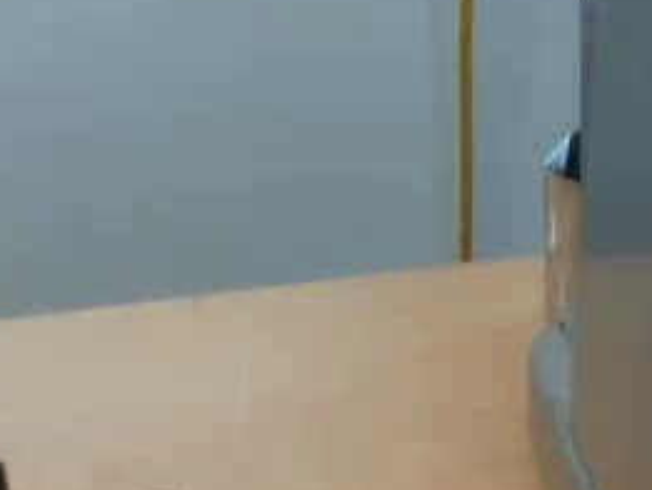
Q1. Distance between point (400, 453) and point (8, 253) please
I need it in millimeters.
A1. 679 millimeters

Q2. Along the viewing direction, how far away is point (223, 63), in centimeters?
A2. 115.4 centimeters

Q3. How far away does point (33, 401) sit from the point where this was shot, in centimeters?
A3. 65.1 centimeters

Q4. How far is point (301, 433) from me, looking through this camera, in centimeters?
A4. 61.8 centimeters

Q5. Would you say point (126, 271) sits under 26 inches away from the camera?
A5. no

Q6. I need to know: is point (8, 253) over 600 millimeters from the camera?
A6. yes

